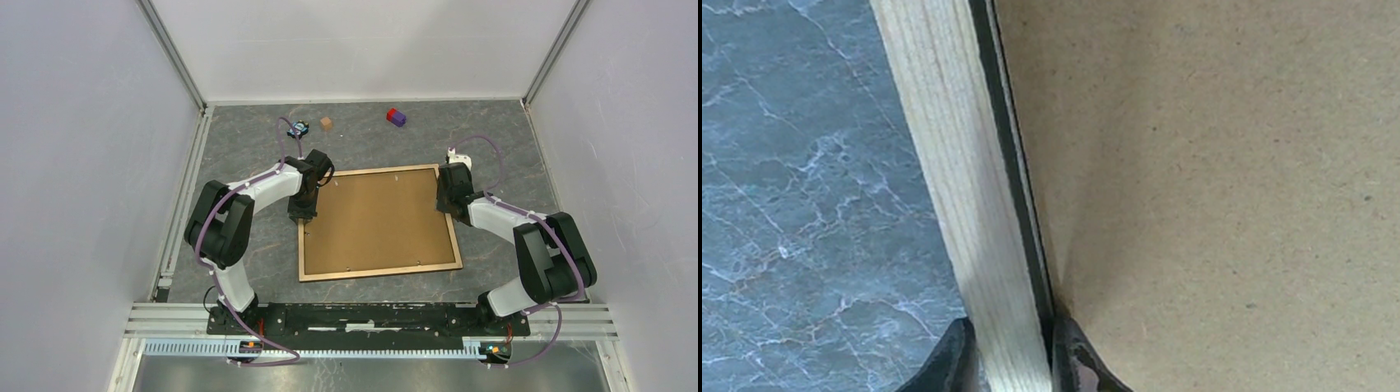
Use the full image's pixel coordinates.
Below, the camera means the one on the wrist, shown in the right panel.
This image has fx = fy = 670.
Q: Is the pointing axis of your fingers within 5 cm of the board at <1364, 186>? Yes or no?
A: no
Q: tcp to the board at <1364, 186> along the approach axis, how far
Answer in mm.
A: approx. 8 mm
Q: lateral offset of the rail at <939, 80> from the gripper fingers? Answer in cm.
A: 1.3 cm to the left
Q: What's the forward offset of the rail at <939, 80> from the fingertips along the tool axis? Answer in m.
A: approx. 0.014 m
